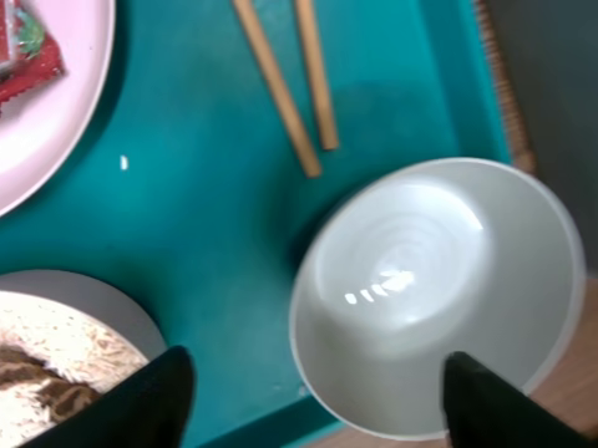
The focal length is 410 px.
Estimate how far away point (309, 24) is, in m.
0.160
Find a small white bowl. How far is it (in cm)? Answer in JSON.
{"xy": [441, 271], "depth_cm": 20.3}
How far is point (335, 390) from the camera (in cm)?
16.8
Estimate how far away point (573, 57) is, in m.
0.152
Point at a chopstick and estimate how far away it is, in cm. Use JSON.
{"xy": [314, 166], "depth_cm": 17.6}
